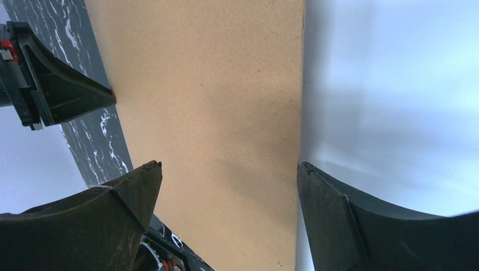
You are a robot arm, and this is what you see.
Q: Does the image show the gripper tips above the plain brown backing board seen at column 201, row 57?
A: no
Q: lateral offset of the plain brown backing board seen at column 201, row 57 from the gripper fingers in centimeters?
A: 2.1 to the left
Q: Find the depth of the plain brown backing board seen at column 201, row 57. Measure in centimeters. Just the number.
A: 19.4
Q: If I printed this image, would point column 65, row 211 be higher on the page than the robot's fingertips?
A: no
